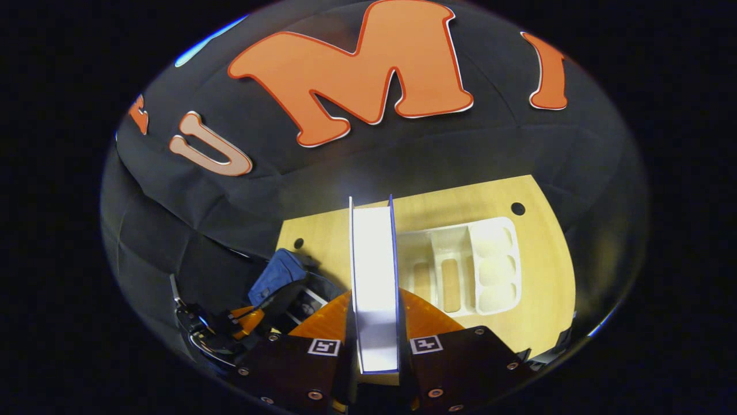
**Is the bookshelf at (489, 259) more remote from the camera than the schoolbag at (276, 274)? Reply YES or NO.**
NO

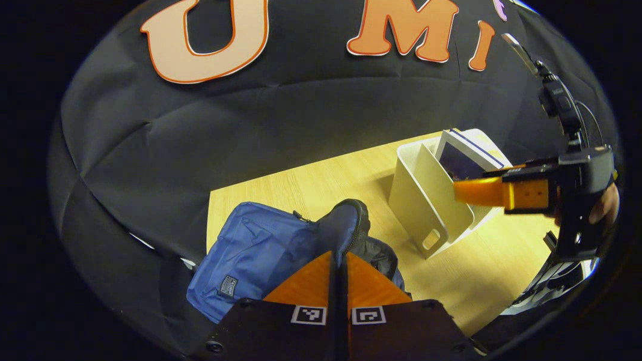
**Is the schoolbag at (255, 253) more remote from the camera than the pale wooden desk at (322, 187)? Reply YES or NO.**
NO

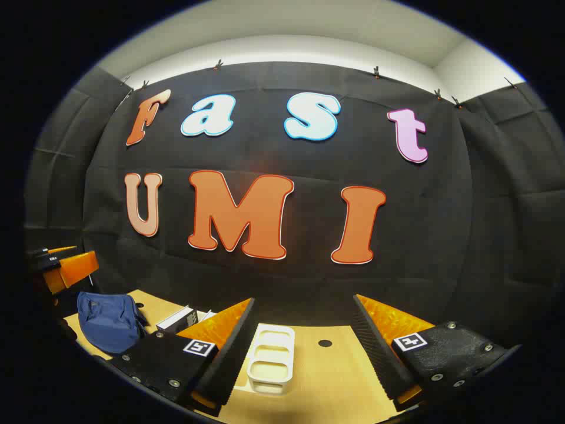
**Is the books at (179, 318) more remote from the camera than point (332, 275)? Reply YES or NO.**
NO

